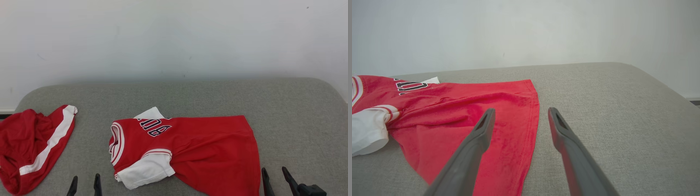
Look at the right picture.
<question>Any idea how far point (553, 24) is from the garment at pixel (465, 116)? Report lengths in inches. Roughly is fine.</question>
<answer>20 inches</answer>
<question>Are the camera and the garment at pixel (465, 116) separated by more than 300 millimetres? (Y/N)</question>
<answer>N</answer>
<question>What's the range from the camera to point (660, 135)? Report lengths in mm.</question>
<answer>199 millimetres</answer>
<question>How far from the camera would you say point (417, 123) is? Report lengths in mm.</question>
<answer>212 millimetres</answer>
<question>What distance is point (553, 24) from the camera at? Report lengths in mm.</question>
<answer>525 millimetres</answer>
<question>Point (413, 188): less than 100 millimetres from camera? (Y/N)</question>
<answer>N</answer>
